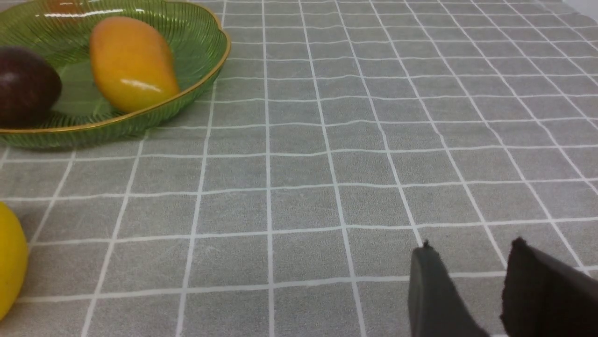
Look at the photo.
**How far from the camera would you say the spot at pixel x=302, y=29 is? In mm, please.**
Roughly 535 millimetres.

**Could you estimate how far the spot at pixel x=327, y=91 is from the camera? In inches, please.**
About 16.6 inches.

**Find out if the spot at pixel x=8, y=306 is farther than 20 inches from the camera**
nope

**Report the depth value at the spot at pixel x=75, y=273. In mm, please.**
Estimated at 258 millimetres.

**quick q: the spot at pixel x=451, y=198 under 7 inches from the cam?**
nope

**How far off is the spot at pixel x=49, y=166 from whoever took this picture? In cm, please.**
Depth: 32.6 centimetres.

